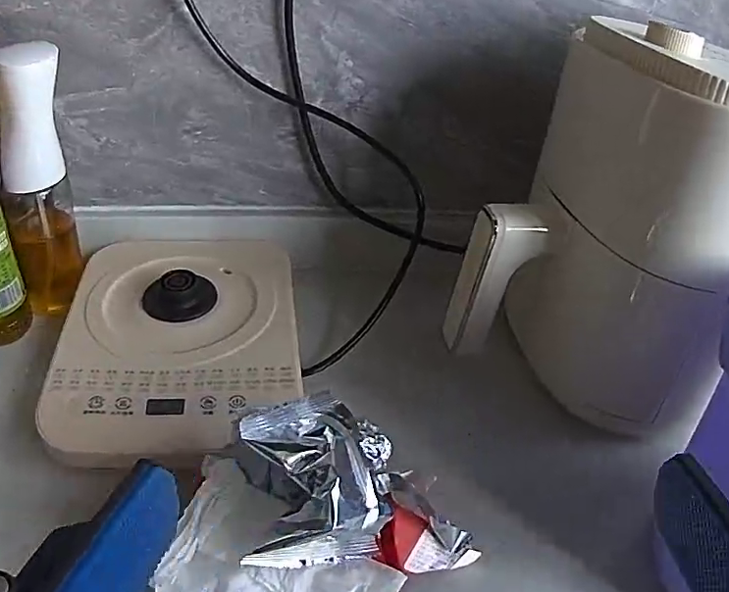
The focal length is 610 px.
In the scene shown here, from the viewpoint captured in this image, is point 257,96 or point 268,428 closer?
point 268,428

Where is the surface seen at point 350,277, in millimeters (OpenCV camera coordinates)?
(-12, -16, 529)

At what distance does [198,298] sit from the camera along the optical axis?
43.0cm

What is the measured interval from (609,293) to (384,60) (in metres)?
0.251

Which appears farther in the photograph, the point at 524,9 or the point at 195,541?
the point at 524,9

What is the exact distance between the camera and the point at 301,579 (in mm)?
250

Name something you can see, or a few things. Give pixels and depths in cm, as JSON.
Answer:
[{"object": "white wrapper", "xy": [265, 588], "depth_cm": 24.1}, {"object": "crumpled foil wrapper", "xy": [316, 466], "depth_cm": 24.1}, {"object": "red scrap", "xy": [407, 539], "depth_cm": 28.3}, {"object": "white air fryer", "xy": [677, 256], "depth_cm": 31.0}]

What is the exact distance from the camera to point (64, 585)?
0.232 feet

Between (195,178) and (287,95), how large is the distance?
111mm

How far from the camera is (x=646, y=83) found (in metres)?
0.294

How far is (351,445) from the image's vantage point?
25.6 centimetres

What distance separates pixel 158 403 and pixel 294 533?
155 mm

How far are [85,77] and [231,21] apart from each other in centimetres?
12.5

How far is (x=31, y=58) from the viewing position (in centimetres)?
34.0

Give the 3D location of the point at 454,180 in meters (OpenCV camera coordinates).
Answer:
(0.079, -0.102, 0.523)

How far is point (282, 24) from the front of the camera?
42.3 centimetres

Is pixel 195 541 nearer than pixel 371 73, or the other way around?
pixel 195 541

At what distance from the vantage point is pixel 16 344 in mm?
414
